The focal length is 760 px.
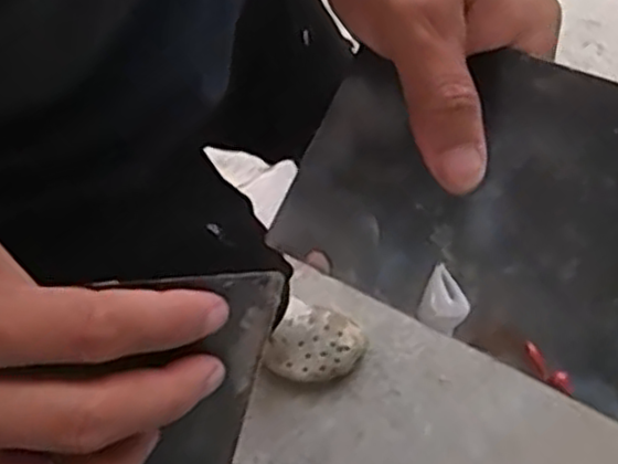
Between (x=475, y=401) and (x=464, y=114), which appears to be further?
(x=475, y=401)

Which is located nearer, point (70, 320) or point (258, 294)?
point (70, 320)

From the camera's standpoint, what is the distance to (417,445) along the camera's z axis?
109.6 centimetres

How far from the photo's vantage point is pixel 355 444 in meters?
1.106

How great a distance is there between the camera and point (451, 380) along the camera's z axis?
43.55 inches

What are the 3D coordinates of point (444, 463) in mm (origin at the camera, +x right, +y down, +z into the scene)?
(193, 328, 1083)

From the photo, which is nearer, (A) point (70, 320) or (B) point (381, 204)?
(A) point (70, 320)

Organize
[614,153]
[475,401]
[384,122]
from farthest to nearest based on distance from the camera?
[475,401] → [384,122] → [614,153]

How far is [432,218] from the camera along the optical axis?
10.05 inches

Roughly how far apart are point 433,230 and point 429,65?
0.192 ft

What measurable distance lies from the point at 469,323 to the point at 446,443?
0.895 m

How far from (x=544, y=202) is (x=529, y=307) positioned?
0.034 m

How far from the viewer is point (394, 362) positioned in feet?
3.710

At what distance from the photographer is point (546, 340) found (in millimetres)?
236

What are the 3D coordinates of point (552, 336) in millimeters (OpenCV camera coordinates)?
(77, 33, 235)

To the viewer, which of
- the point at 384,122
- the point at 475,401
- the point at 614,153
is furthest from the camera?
the point at 475,401

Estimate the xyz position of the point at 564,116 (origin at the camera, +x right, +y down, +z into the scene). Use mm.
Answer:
(79, -36, 229)

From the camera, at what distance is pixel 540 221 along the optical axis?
23.5 cm

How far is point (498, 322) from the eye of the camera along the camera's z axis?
0.244m

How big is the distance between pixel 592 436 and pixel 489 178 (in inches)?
36.40

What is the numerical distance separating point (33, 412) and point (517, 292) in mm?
147

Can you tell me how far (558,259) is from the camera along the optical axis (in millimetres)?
232

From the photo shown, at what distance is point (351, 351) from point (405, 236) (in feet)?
2.805
